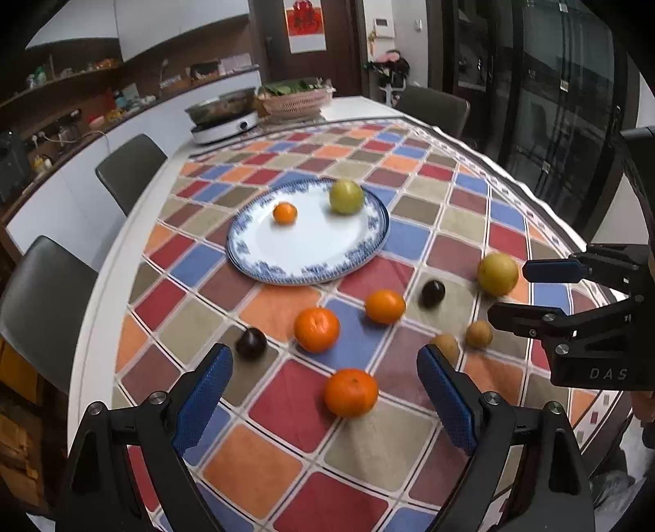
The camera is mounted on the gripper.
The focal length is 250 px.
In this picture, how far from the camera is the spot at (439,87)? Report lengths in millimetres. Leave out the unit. 1376
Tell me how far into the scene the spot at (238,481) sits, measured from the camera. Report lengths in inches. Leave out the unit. 5.8
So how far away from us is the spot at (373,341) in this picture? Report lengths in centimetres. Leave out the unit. 22.2
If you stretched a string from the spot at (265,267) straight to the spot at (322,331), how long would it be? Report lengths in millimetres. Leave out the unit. 118
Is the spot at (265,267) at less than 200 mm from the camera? no
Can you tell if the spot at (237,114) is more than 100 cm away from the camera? no
